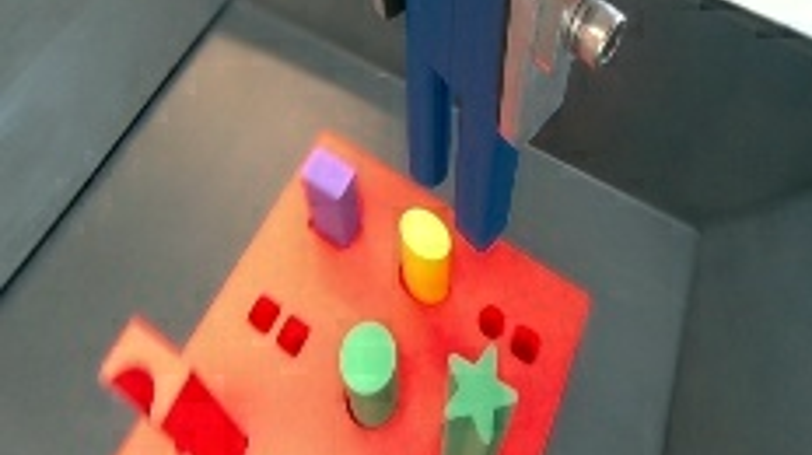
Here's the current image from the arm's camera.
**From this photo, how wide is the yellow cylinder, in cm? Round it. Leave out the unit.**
3

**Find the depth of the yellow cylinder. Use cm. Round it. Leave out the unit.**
35

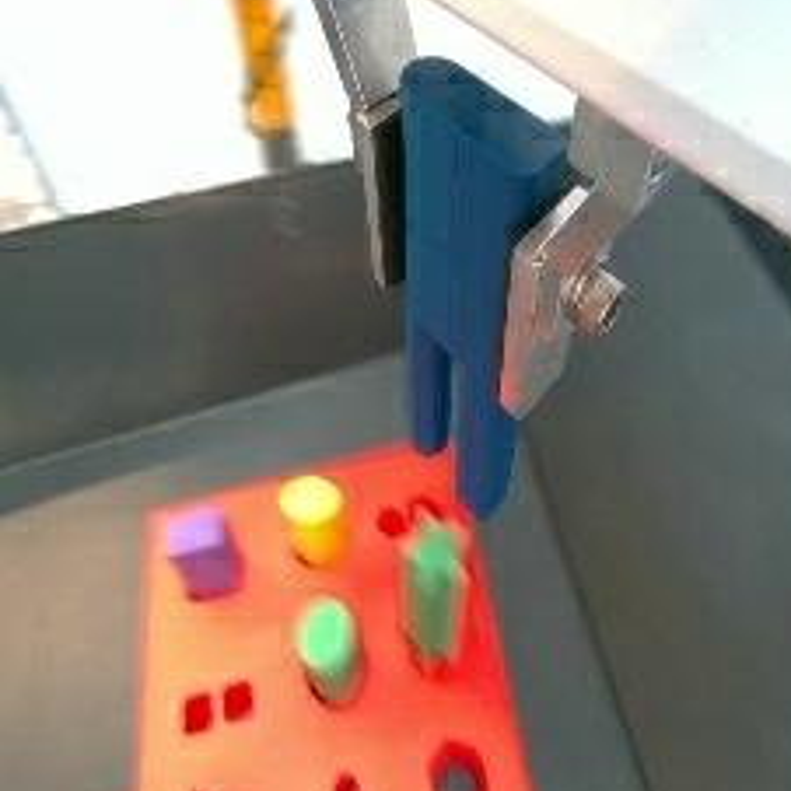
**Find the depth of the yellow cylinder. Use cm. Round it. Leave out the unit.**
35

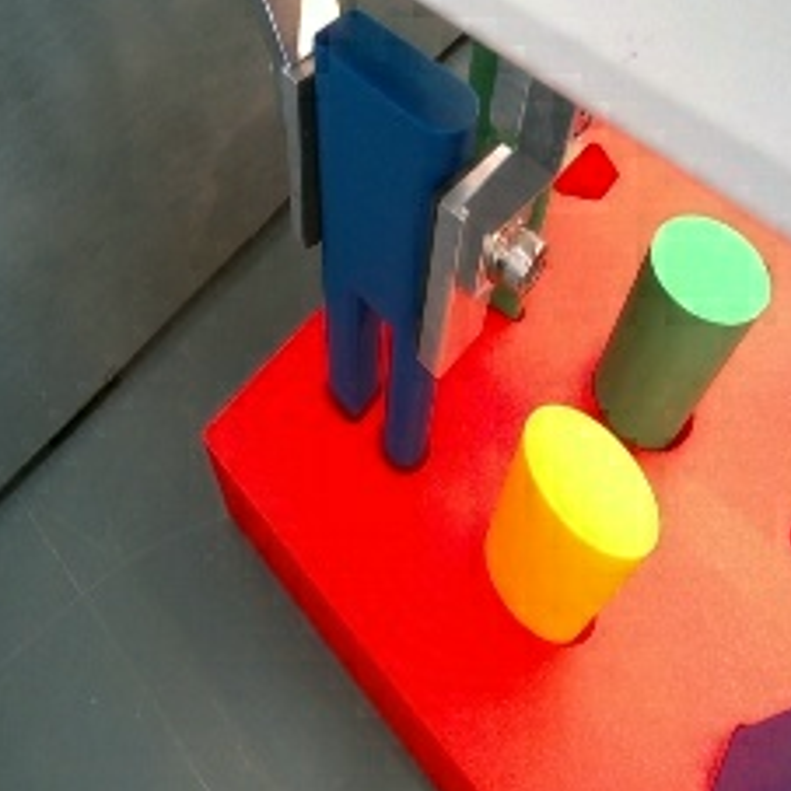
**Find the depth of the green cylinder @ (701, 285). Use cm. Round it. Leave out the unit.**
15

